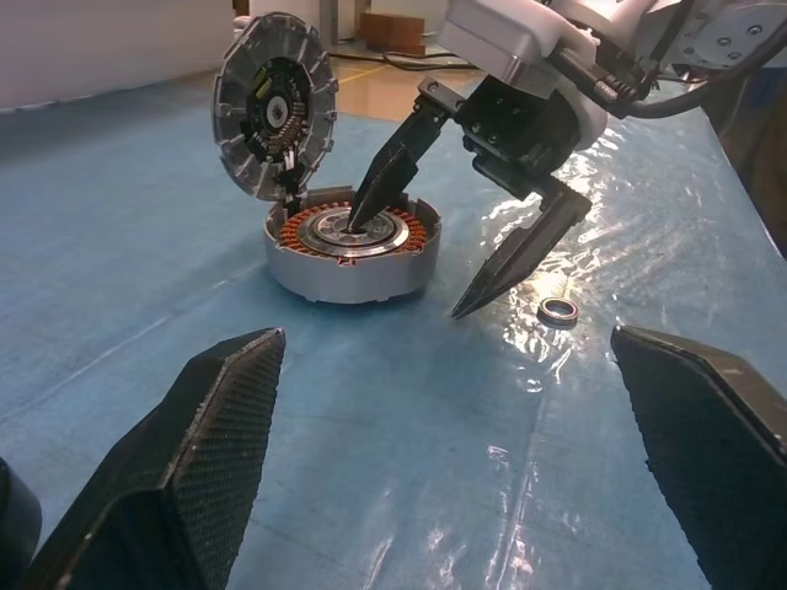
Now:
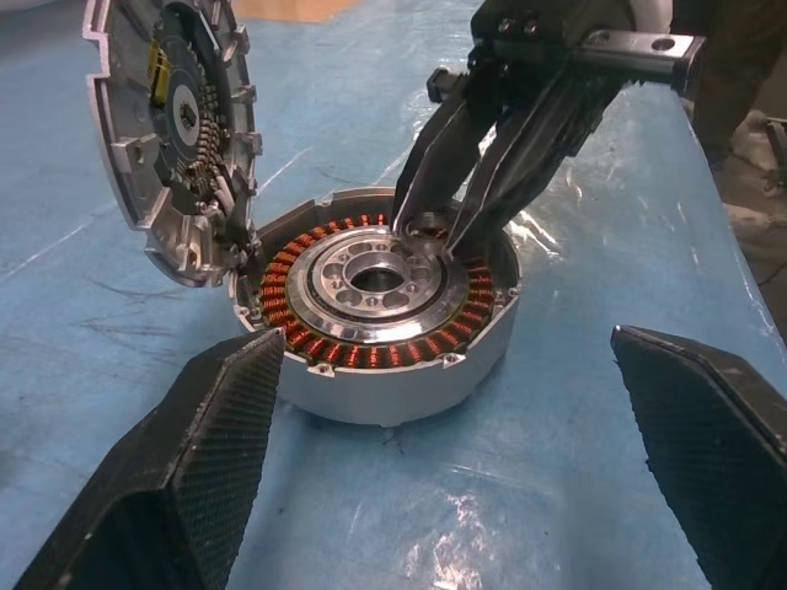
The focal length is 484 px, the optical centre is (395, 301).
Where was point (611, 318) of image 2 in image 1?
hidden
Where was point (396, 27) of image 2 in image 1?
hidden
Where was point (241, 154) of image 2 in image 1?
moved
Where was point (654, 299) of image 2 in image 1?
hidden
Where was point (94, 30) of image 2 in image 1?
moved
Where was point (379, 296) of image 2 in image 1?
moved
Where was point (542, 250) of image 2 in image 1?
hidden
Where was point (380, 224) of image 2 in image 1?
moved
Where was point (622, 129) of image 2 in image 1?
[713, 264]
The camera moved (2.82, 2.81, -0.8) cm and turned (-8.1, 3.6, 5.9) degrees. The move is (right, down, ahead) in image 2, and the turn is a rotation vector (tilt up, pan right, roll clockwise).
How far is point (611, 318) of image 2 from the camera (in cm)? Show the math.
Same point in image 1: hidden, so can't triangulate
Depth by eye ≈ 18.7 cm
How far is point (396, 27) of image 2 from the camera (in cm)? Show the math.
Same point in image 1: hidden, so can't triangulate
Depth by eye ≈ 51.8 cm
